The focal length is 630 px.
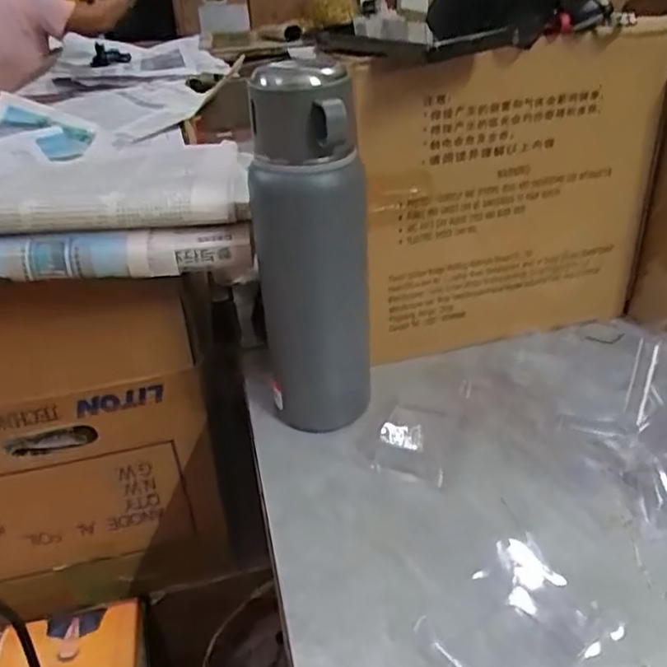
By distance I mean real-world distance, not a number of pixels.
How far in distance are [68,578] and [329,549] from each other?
47.7 cm

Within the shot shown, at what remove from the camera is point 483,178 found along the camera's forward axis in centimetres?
54.0

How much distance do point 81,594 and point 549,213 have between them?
0.685 meters

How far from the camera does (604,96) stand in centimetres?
52.3

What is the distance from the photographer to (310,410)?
537 millimetres

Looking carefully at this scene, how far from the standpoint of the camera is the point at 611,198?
0.578 metres

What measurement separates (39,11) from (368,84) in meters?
2.466

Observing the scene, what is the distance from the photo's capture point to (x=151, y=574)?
777 millimetres

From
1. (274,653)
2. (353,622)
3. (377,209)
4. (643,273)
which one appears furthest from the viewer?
(274,653)

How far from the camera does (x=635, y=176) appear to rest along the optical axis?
0.572 m

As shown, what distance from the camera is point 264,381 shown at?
1.873ft

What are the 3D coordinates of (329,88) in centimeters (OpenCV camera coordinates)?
(-0.2, -15.5, 40.1)

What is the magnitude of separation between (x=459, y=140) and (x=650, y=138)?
0.181 meters

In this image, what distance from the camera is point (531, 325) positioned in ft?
2.068

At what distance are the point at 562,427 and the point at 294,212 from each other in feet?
0.861

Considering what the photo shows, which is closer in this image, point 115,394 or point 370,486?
point 370,486

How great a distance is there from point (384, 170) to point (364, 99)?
56 mm

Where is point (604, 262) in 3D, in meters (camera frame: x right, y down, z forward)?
(0.264, -0.069, 0.617)

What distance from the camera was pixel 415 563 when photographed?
40.9cm

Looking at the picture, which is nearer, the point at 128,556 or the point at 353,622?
the point at 353,622

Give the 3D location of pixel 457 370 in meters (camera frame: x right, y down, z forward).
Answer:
(0.111, 0.034, 0.568)

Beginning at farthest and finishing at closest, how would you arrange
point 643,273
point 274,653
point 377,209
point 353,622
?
1. point 274,653
2. point 643,273
3. point 377,209
4. point 353,622

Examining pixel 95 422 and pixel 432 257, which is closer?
pixel 432 257
